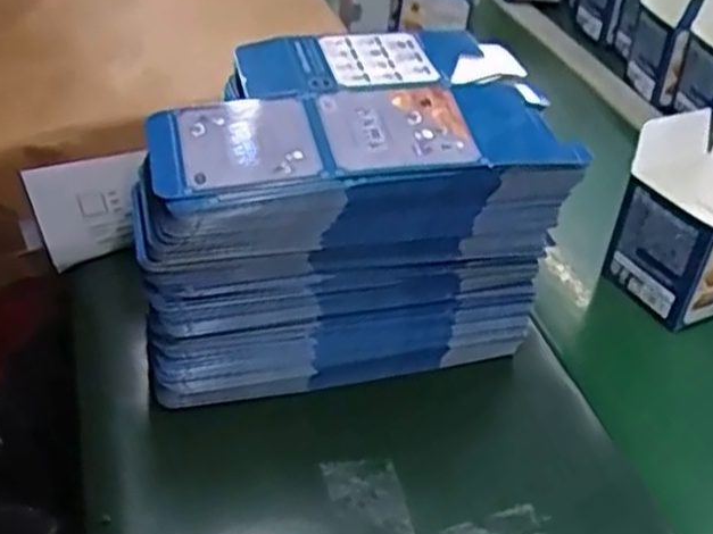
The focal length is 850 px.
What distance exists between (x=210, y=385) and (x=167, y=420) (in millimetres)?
36

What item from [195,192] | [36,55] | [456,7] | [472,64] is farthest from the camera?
[456,7]

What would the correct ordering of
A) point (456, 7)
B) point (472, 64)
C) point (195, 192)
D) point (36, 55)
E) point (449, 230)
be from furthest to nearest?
point (456, 7)
point (36, 55)
point (472, 64)
point (449, 230)
point (195, 192)

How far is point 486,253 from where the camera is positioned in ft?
1.685

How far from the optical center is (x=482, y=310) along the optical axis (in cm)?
54.3

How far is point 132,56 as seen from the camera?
64.7 cm

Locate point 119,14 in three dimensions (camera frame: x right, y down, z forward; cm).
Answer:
(-19.2, -20.4, 70.5)

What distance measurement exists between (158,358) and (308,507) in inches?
4.88

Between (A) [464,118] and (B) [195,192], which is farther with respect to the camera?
(A) [464,118]

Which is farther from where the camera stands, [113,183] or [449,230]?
[113,183]

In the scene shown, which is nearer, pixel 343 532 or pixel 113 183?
pixel 343 532

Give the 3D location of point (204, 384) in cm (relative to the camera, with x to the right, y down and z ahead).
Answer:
(-9.2, 7.1, 51.2)

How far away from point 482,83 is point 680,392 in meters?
0.304

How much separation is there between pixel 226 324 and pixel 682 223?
0.322 metres

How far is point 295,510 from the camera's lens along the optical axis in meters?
0.473

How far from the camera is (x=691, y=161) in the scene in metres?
0.630

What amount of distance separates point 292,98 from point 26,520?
1.403ft

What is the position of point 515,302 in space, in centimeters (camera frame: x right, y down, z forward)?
(10.2, 2.3, 54.8)

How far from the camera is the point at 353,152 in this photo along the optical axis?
1.553ft

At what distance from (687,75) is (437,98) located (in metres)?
0.463

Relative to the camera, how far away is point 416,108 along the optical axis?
49.7 centimetres

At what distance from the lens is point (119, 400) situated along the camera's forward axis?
52.1 cm

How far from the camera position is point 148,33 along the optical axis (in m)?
0.676
